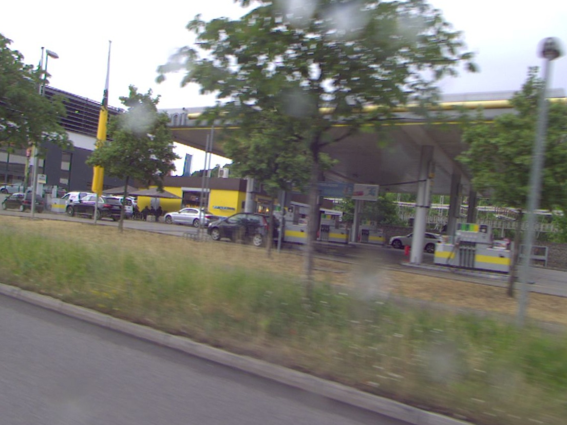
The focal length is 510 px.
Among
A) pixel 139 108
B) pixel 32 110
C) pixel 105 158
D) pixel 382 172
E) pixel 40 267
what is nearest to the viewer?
pixel 40 267

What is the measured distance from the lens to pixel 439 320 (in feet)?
20.8

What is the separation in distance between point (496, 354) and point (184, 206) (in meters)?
41.2

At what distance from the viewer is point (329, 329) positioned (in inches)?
251

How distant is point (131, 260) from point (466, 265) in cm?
1500

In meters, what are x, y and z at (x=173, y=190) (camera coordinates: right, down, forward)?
(-10.09, -1.94, 46.28)

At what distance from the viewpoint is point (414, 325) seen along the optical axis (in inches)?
274

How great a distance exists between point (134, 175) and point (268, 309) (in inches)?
574

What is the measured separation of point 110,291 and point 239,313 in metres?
2.14

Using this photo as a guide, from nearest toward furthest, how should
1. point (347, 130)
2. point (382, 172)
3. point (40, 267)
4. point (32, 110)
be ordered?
1. point (347, 130)
2. point (40, 267)
3. point (32, 110)
4. point (382, 172)

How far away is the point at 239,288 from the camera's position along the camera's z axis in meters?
7.93

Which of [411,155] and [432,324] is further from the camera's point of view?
[411,155]

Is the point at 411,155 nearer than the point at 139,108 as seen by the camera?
No

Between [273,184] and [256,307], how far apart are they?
879 cm

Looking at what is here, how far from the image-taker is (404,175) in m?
33.1

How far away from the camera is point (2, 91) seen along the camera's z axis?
11.7m

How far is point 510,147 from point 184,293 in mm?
8814

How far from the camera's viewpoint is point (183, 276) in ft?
25.4

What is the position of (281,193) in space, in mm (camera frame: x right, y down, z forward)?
(-66, -677, 18781)

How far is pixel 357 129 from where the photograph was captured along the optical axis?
728 cm

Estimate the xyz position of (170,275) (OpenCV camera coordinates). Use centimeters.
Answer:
(-174, 93, 774)

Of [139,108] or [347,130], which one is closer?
[347,130]

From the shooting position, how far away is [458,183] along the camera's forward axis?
29494 millimetres
